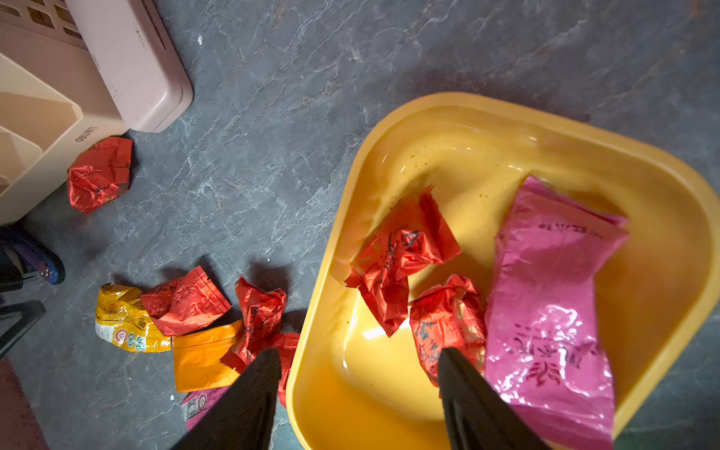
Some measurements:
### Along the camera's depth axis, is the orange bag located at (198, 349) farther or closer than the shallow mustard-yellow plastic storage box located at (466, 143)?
Farther

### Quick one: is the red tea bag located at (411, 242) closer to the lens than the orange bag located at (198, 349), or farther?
Closer

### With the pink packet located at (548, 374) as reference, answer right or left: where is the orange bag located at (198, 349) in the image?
Left

